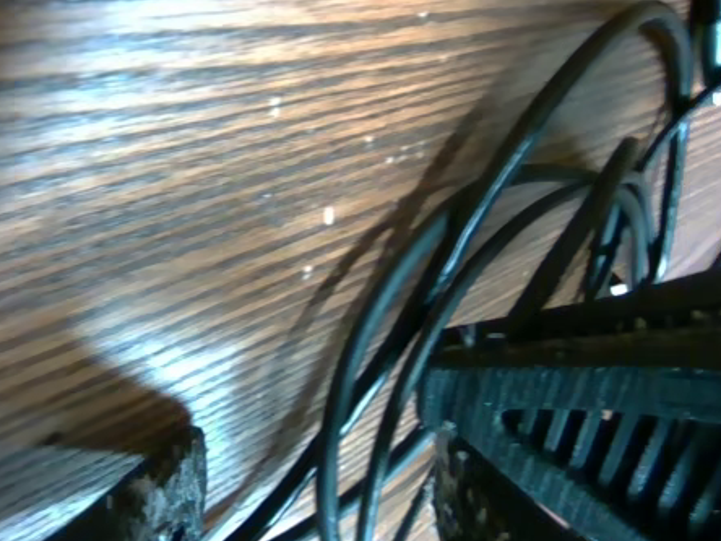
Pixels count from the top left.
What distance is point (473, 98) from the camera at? 10.3 centimetres
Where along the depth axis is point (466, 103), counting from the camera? 10.2 centimetres
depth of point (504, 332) 10.0 centimetres
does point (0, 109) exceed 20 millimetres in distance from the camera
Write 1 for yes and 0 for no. 1
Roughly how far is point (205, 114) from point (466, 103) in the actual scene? 5.3 centimetres
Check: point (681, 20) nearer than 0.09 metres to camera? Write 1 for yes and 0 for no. 0
